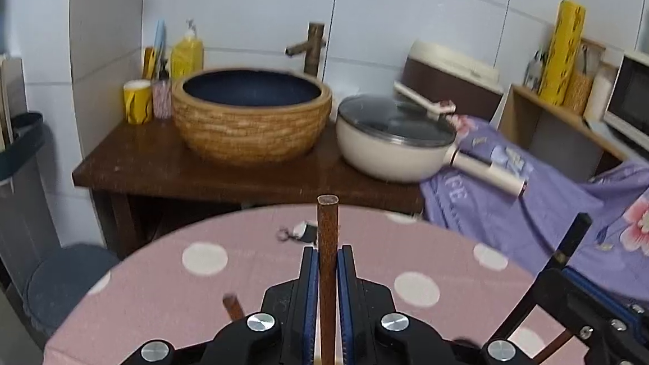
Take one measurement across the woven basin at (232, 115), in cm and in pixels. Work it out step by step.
Real span ≈ 33.9 cm
Edge pixels: (174, 117), (328, 117)
Span in pixels = 328 − 174 = 154 px
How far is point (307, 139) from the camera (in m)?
0.751
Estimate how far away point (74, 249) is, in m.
0.724
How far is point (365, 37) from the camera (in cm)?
101.4
